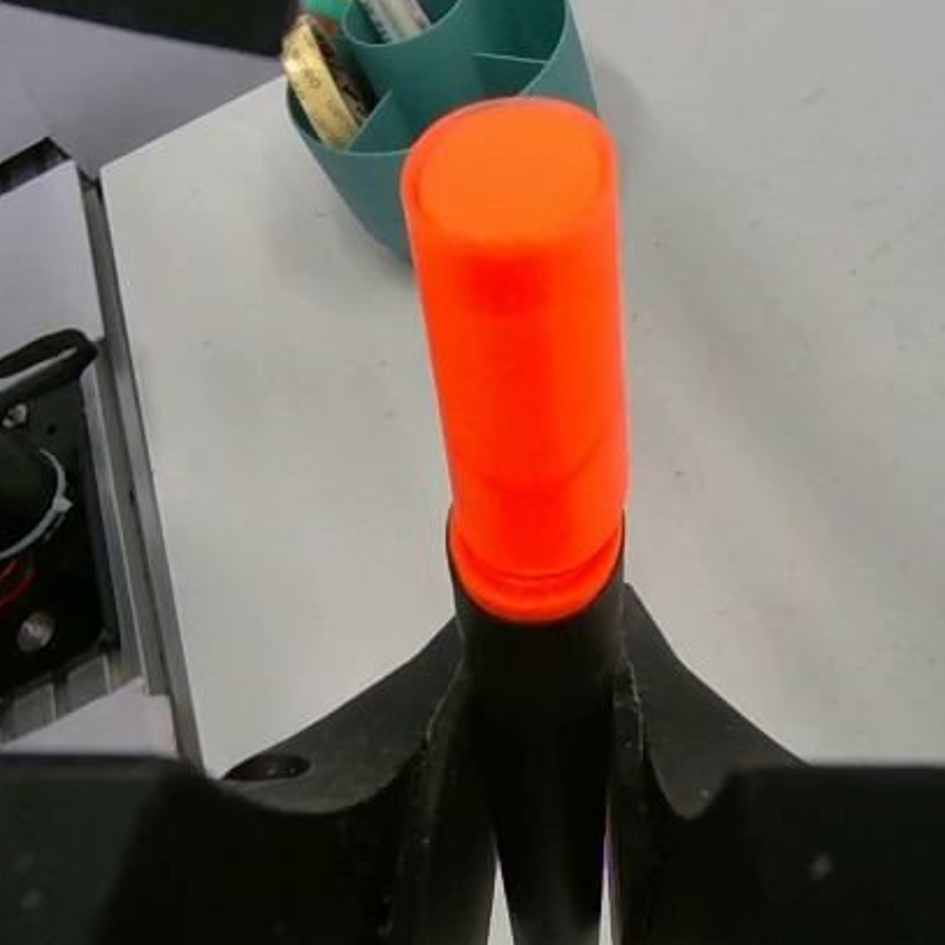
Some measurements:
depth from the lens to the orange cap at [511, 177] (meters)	0.062
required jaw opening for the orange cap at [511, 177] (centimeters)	1.4
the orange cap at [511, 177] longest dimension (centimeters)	4.2
